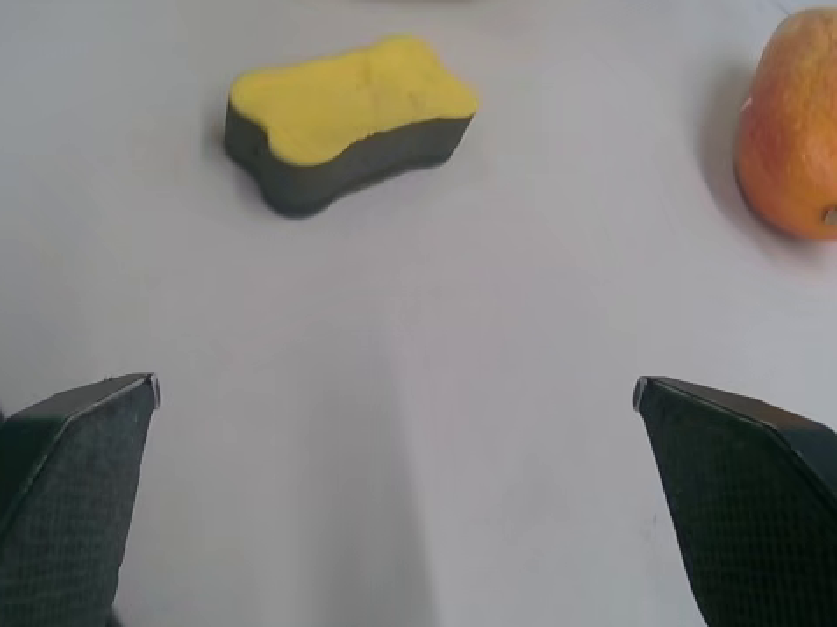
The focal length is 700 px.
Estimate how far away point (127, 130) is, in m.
0.220
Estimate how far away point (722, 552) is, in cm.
7.9
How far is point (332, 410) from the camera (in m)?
0.186
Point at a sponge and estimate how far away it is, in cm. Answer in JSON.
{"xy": [323, 127], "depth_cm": 19.8}
